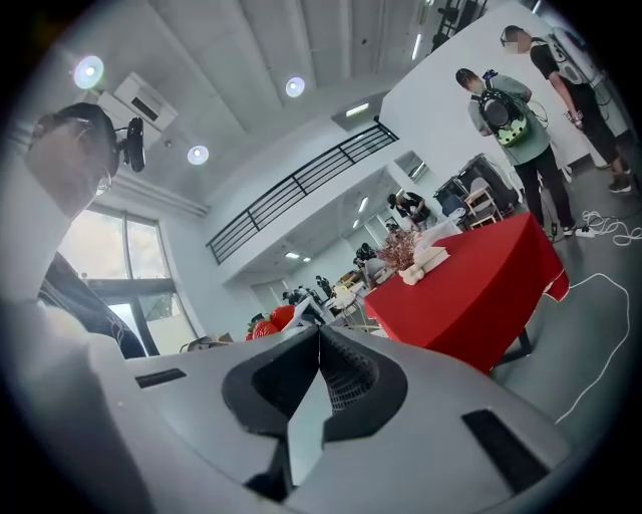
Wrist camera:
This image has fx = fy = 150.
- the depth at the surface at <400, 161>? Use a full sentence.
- Seen from the camera, the surface at <400, 161> lies at a depth of 3.43 meters.
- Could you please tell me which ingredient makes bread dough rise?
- Yeast
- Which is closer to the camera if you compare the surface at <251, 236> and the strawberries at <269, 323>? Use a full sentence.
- Between the strawberries at <269, 323> and the surface at <251, 236>, the nearer to the camera turns out to be the strawberries at <269, 323>.
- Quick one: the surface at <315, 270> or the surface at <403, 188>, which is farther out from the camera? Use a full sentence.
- Comparing how far the surface at <403, 188> and the surface at <315, 270> are from the camera, the farther is the surface at <315, 270>.
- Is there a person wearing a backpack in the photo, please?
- Yes, there is.
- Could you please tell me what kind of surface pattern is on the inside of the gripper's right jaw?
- A grid-like, ridged texture
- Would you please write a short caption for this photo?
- A tilted fisheye view from a gripper shows people working in a bright white room with a balcony.
